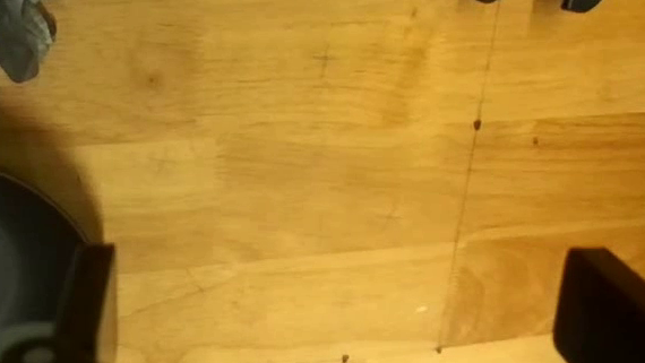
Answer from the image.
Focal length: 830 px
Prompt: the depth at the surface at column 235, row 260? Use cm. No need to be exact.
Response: 47 centimeters.

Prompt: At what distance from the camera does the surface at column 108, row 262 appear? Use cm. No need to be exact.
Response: 14 centimeters.

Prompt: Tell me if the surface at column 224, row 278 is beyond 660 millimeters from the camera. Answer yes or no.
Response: No.

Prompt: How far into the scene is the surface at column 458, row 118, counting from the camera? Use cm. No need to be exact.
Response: 49 centimeters.

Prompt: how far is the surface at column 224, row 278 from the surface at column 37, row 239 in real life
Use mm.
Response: 115 millimeters.

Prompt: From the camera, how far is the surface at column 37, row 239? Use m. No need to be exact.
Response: 0.40 meters.

